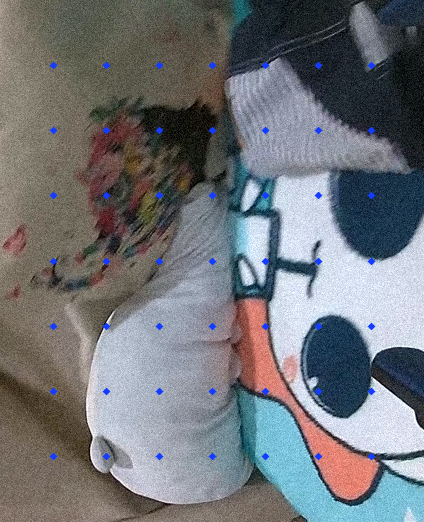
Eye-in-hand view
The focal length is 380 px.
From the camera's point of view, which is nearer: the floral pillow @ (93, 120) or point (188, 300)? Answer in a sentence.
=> The floral pillow @ (93, 120) is nearer.
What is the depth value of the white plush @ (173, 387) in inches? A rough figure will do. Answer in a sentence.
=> The white plush @ (173, 387) sits about 16 inches away.
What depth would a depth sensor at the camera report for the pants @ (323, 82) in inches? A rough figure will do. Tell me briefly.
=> About 8 inches.
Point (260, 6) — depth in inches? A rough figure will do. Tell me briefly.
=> Roughly 9 inches from the viewpoint.
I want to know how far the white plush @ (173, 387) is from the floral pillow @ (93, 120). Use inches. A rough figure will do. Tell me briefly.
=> Around 11 inches.
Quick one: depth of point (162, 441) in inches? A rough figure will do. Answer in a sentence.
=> The camera is 16 inches from point (162, 441).
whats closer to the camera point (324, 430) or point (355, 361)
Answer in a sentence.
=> Point (355, 361) is nearer the lens.
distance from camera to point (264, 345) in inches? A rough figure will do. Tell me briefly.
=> Looks like 16 inches.
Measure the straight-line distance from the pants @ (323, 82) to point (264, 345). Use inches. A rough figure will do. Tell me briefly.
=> roughly 11 inches
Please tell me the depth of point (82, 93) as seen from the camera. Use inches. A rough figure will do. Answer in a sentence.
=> The camera is 11 inches from point (82, 93).
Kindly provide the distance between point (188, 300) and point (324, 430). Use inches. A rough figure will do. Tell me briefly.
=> Looks like 8 inches.
